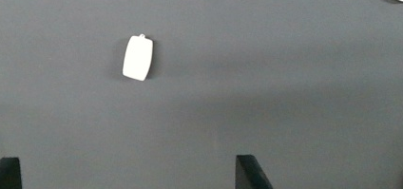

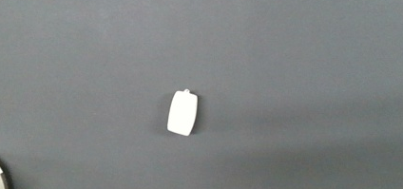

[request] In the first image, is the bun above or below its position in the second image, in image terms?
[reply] above
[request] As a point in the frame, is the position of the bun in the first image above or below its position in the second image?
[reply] above
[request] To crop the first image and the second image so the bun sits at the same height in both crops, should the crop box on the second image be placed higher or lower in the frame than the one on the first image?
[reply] lower
